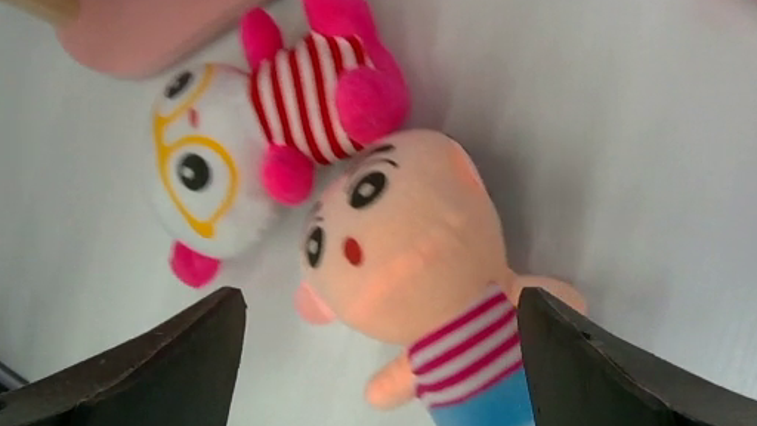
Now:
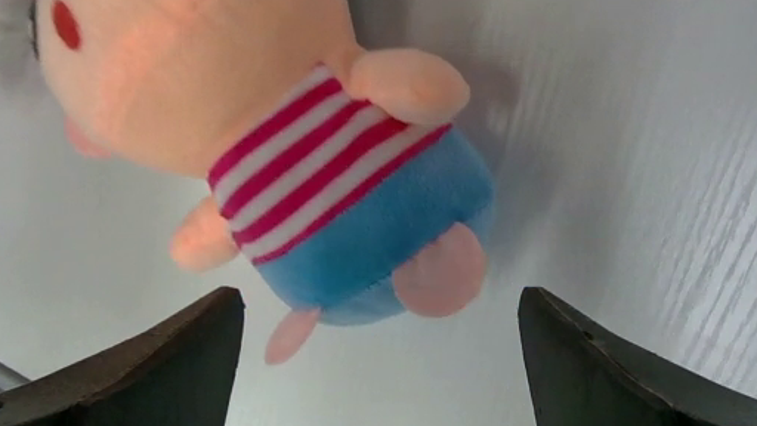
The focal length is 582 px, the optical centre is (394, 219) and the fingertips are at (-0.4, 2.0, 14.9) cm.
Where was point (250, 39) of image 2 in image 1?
[460, 268]
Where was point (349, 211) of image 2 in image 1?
[511, 376]
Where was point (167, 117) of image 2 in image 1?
[403, 309]
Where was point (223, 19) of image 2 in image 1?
[449, 258]
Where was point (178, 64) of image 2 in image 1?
[419, 280]
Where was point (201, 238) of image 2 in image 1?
[393, 386]
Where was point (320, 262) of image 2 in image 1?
[486, 409]
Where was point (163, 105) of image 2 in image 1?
[403, 302]
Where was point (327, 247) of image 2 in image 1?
[493, 399]
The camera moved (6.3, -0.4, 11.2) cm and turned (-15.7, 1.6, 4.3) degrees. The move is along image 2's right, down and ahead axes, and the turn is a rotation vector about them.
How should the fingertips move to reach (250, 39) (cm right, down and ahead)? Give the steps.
Same point in image 1: (460, 268)
Lens distortion: small
Corrected for the turn = (460, 268) rotated by (15.7, -1.6, -4.3) degrees = (442, 103)
Parallax in x = 442 - 250 = 192 px
Pixels from centre = 442 - 394 = 48 px
Depth = (focal length * move right - pixels from centre * move ahead) / parallax = (582 * 6.3 - 48 * 11.2) / 192 = (3666.6 - 537.6) / 192 = 3129 / 192 = 16.3 cm
Right of the camera = (x - centre x) * depth / focal length = (250 - 394) * 16.3 / 582 = -4.0 cm
Down from the camera = (y - centre y) * depth / focal length = (39 - 219) * 16.3 / 582 = -5.0 cm
Offset = (right, down, depth) - fingertips = (-4.0, -5.0, 16.3) - (-0.4, 2.0, 14.9) = (-3.6, -7.0, 1.4) cm
If I closed now, would that point be between the fingertips? no
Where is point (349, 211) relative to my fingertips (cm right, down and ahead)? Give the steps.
Same point in image 1: (511, 376)
Lens distortion: small
Corrected for the turn = (511, 376) rotated by (15.7, -1.6, -4.3) degrees = (496, 204)
Parallax in x = 496 - 349 = 147 px
Pixels from centre = 496 - 394 = 102 px
Depth = (focal length * move right - pixels from centre * move ahead) / parallax = (582 * 6.3 - 102 * 11.2) / 147 = (3666.6 - 1142.4) / 147 = 2524.2 / 147 = 17.2 cm
Right of the camera = (x - centre x) * depth / focal length = (349 - 394) * 17.2 / 582 = -1.3 cm
Down from the camera = (y - centre y) * depth / focal length = (211 - 219) * 17.2 / 582 = -0.2 cm
Offset = (right, down, depth) - fingertips = (-1.3, -0.2, 17.2) - (-0.4, 2.0, 14.9) = (-0.9, -2.2, 2.3) cm
If I closed now, would that point be between the fingertips? no
